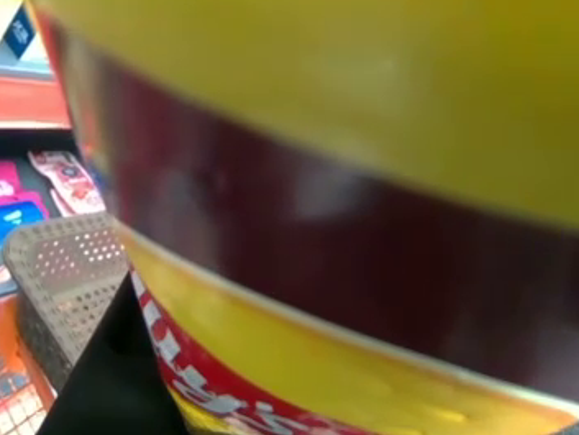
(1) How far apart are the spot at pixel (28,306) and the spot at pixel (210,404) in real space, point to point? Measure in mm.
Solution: About 366 mm
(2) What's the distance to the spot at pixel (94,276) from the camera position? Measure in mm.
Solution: About 496 mm
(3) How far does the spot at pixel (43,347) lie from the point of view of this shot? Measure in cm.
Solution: About 38.7 cm
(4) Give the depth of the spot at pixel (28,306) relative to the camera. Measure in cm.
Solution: About 38.2 cm
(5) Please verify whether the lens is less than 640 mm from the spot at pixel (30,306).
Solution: Yes
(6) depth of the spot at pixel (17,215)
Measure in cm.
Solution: About 67.1 cm
